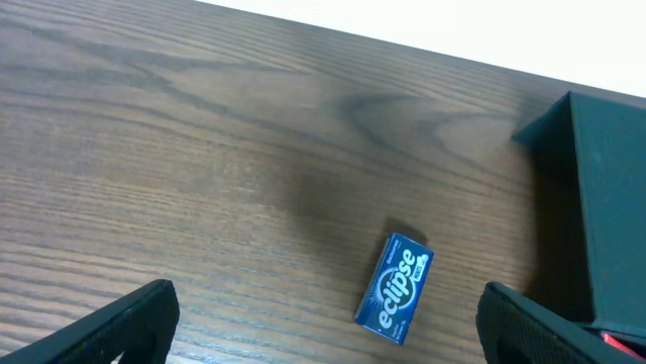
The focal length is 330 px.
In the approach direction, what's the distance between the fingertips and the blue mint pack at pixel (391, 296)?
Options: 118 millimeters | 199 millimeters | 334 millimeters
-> 118 millimeters
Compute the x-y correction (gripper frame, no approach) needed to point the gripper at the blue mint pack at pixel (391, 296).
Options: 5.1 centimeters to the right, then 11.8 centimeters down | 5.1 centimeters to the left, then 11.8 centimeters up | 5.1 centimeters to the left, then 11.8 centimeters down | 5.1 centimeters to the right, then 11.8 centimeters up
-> 5.1 centimeters to the right, then 11.8 centimeters down
